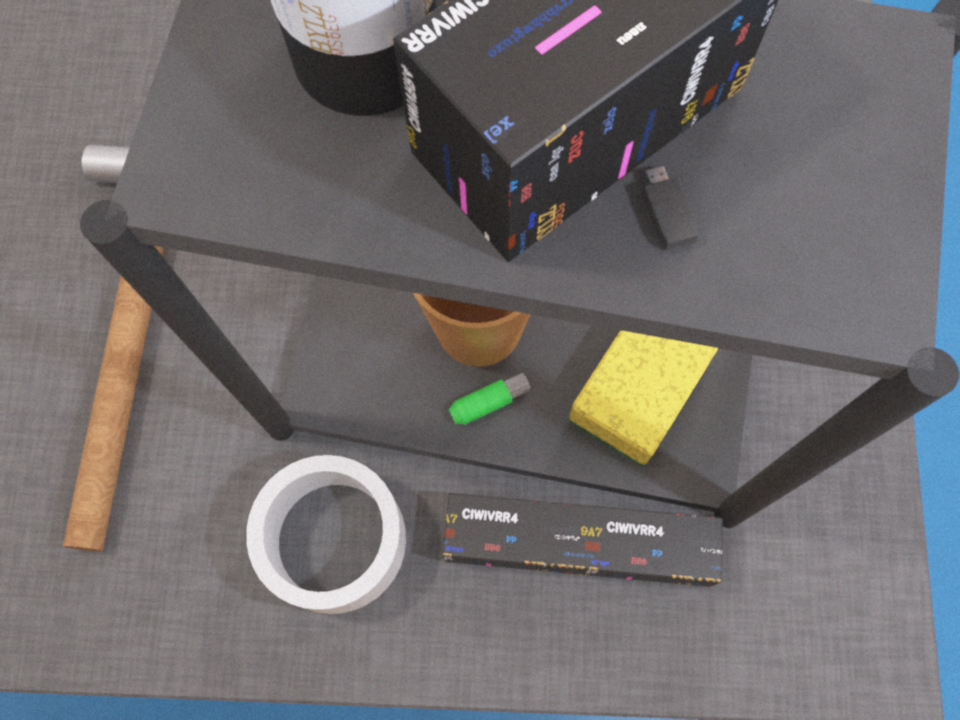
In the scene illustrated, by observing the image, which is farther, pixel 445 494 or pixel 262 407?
pixel 445 494

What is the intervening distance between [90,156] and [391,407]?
0.971ft

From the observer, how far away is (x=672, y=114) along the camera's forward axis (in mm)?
360

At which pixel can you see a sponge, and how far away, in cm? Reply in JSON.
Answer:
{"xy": [638, 392], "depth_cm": 63.8}

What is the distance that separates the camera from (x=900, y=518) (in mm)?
665

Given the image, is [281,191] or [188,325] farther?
[188,325]

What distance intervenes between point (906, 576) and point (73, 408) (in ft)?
1.908

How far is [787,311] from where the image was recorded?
362 millimetres

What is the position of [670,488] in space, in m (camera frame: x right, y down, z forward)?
(0.127, 0.086, 0.657)

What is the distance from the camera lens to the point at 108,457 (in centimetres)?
66.3

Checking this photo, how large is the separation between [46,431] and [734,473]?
47.6 centimetres

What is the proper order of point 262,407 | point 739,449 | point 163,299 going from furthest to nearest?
point 739,449, point 262,407, point 163,299

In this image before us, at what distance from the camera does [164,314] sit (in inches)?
17.62

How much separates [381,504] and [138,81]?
40.4 cm

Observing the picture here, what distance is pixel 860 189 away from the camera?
1.235ft

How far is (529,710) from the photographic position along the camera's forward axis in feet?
2.071

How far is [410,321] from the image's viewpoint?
0.696 meters

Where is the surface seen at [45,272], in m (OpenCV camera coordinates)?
(-0.321, -0.065, 0.729)

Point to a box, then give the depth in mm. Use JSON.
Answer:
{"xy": [583, 540], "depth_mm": 627}
